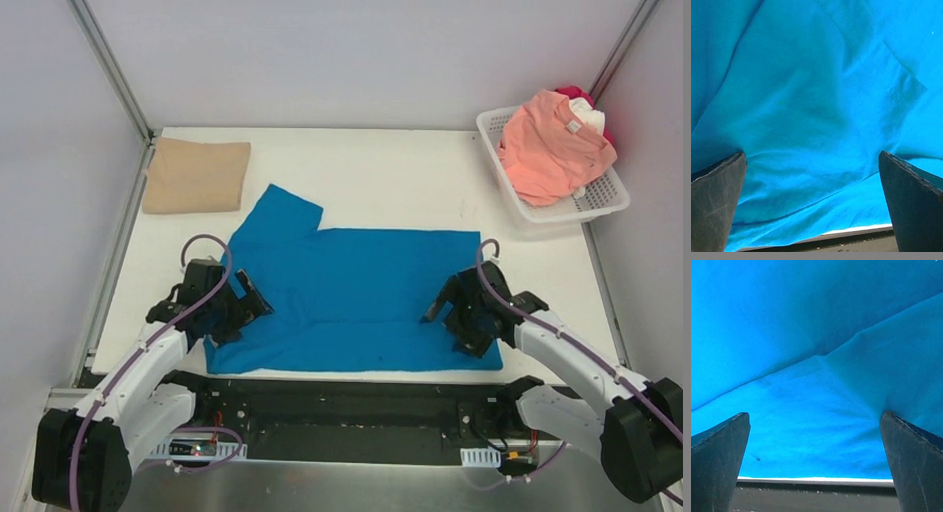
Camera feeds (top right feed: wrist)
Along the approach axis only, how far from the fingertips to the cloth located at (799,94)?

0.030 m

Exercise: find the lateral displacement from the fingertips to the cloth located at (799,94).

0.008 m left

